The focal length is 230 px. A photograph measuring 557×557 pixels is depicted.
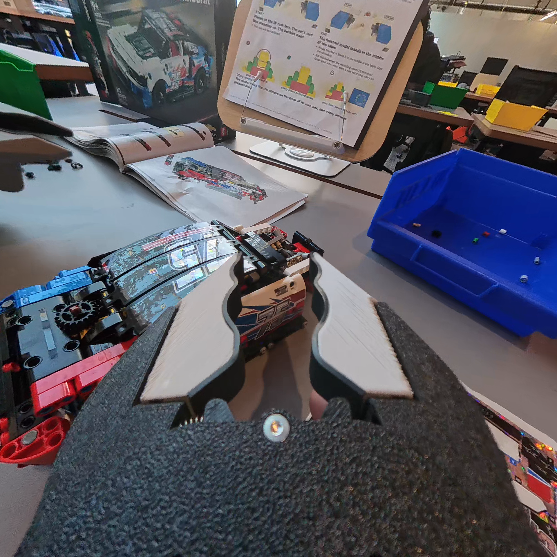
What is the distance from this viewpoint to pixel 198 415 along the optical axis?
0.065 metres

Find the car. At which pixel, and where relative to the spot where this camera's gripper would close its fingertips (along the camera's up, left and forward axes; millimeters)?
[168, 286], offset (-19, 69, -4)

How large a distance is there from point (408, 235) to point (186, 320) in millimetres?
268

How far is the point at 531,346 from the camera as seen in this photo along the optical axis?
9.51 inches

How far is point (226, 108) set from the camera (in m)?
0.479

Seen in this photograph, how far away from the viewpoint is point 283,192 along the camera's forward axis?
0.410 m

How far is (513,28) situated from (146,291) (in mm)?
7081

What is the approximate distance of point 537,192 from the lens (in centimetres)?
37.2

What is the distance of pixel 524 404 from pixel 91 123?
2.915ft

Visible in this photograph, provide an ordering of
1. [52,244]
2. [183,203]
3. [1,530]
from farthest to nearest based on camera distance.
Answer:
1. [183,203]
2. [52,244]
3. [1,530]

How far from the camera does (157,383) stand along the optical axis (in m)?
0.064

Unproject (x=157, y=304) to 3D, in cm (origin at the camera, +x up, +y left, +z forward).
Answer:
(-1.6, 7.3, 14.1)

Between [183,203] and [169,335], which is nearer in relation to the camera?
[169,335]

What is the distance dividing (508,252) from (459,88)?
173.9cm

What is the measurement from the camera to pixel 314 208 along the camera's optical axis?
0.400 meters

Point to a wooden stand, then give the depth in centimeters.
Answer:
(383, 135), 42.3 centimeters

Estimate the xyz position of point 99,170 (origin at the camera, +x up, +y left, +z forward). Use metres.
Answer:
(0.182, 0.301, 0.394)

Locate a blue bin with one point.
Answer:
(467, 256)

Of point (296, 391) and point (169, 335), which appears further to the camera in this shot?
point (296, 391)

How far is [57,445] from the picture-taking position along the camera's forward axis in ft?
0.353
